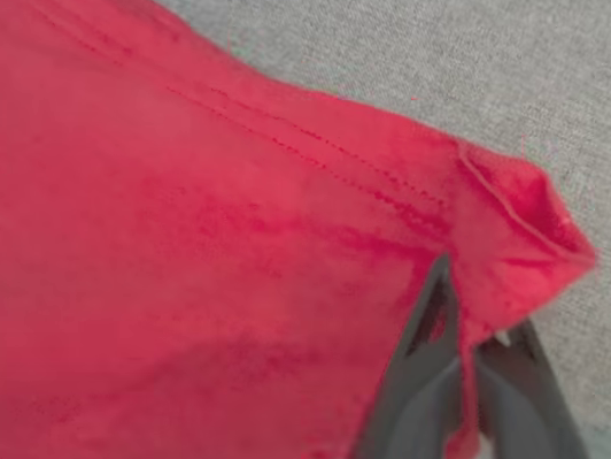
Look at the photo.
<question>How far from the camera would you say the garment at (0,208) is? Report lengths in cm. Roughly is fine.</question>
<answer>~17 cm</answer>
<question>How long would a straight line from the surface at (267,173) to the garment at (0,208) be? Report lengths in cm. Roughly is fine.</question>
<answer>~7 cm</answer>
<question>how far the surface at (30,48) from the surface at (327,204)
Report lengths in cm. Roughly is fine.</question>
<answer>~10 cm</answer>
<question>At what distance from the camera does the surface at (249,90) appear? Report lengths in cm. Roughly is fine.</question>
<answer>~17 cm</answer>
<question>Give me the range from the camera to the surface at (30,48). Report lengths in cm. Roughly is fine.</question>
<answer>~18 cm</answer>
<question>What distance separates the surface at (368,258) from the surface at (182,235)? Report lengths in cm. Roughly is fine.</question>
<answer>~5 cm</answer>
